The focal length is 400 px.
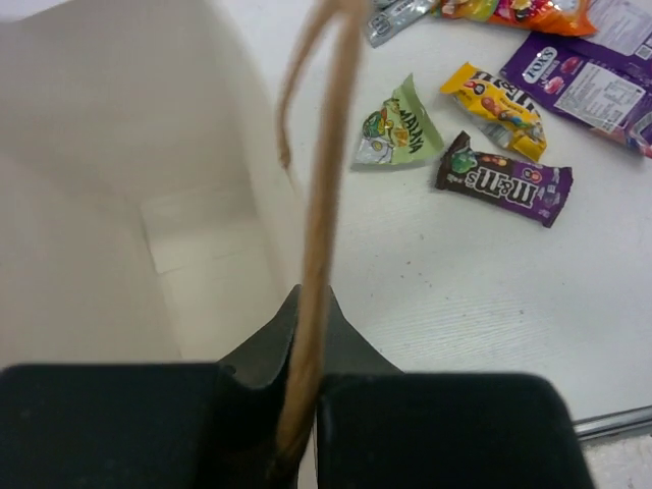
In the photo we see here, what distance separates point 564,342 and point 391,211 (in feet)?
0.710

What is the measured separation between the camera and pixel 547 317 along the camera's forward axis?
394 mm

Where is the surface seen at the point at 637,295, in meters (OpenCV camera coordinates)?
(0.305, 0.048, 0.393)

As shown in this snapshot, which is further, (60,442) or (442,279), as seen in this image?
(442,279)

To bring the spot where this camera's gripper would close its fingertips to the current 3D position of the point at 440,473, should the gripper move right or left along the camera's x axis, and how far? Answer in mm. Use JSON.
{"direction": "right", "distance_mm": 16}

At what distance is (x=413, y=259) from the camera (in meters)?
0.403

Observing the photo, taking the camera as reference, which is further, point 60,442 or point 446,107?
point 446,107

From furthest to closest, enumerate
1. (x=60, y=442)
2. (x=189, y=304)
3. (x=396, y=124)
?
(x=396, y=124), (x=189, y=304), (x=60, y=442)

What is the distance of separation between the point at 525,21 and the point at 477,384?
467mm

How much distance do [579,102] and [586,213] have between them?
112 millimetres

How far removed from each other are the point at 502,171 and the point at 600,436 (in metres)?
0.276

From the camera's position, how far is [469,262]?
401mm

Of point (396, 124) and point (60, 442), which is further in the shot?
point (396, 124)

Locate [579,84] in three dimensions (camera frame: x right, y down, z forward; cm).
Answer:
(25.0, -16.6, 39.8)

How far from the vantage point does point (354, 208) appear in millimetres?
409

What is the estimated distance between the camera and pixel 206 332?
1.241 feet

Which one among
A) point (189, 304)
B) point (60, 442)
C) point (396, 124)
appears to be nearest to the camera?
point (60, 442)

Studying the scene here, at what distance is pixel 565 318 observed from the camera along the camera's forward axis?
1.291 ft

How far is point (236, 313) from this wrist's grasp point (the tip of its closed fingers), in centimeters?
25.0

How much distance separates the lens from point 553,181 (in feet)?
1.285

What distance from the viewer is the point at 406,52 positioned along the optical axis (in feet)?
1.369

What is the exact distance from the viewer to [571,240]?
1.308 feet

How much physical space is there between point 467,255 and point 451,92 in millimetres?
163

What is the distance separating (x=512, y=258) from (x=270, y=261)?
24.3cm

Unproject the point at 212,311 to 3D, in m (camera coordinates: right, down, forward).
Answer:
(-0.115, 0.061, 0.380)

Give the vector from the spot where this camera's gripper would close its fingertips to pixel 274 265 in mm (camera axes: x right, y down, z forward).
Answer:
(-49, -7, 243)

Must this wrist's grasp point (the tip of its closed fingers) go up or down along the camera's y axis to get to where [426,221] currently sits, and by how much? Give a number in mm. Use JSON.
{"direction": "up", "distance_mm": 51}
